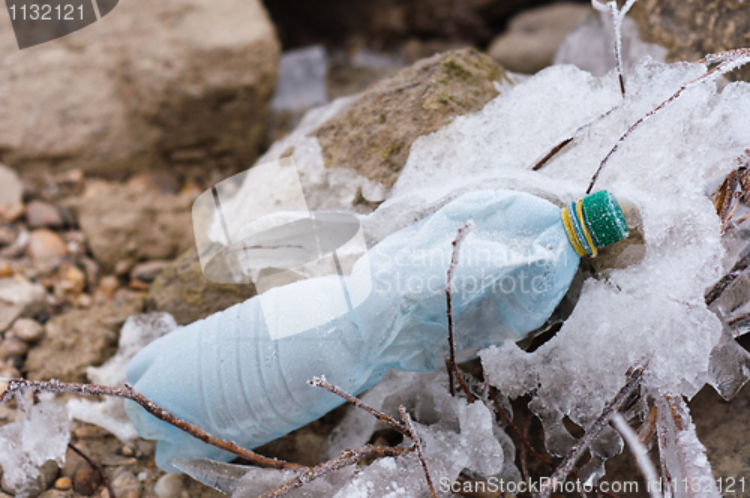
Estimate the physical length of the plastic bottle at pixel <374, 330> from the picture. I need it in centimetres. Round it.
It's about 30 centimeters long.
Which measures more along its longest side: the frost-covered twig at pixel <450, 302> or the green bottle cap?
Larger one: the frost-covered twig.
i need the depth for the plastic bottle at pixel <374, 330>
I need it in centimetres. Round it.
Roughly 43 centimeters.
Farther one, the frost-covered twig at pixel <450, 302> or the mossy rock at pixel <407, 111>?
That would be the mossy rock.
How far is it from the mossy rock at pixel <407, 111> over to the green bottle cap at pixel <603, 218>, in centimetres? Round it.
Around 17 centimeters, point to point.
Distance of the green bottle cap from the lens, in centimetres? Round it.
The green bottle cap sits about 41 centimeters away.
